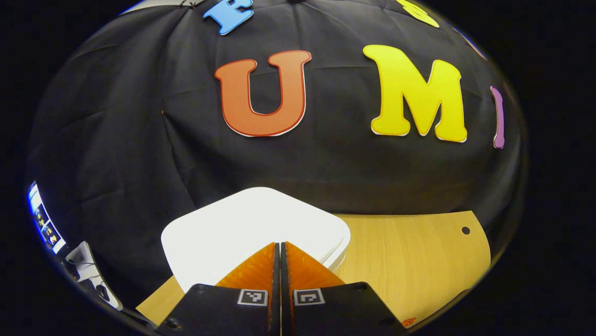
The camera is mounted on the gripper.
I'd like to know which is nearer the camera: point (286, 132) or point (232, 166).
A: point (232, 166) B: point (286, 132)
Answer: B
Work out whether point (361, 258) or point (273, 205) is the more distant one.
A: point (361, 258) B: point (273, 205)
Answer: A
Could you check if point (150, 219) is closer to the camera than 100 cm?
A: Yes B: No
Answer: A
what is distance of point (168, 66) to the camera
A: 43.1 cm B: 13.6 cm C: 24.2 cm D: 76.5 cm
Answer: A
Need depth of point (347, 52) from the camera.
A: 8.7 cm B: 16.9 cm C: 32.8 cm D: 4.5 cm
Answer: C
